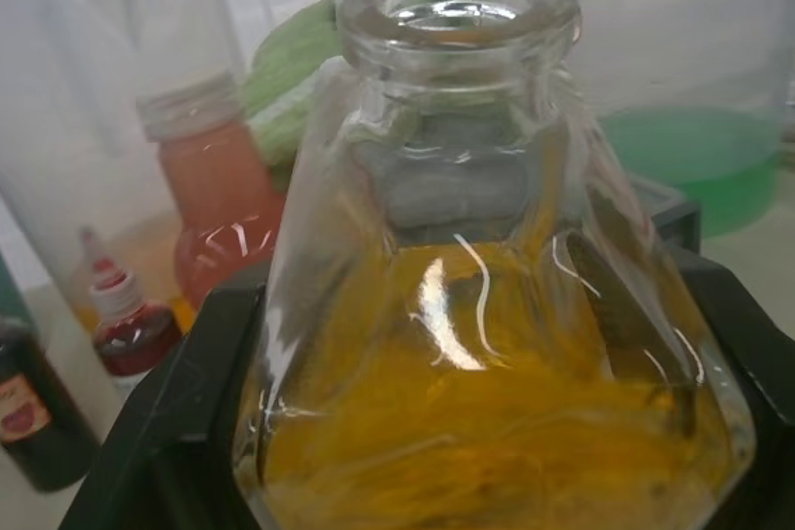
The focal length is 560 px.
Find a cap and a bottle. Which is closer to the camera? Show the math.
Cap: pixel (188, 111), depth ~ 21.0 cm
Bottle: pixel (10, 385), depth ~ 27.2 cm
Comparison: 21.0 < 27.2
Answer: cap
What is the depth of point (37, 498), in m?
0.297
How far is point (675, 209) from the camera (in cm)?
25.7
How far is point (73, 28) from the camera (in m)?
0.268
